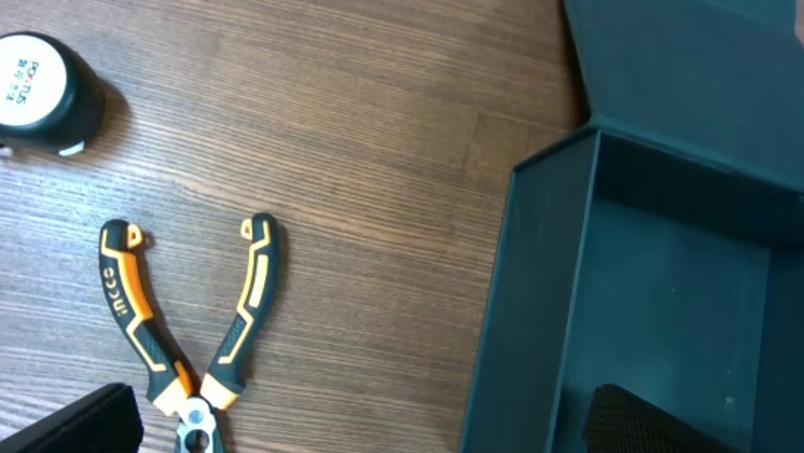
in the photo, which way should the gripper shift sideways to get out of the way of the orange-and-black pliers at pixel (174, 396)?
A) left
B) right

B

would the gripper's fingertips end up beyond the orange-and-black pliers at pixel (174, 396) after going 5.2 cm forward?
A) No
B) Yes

A

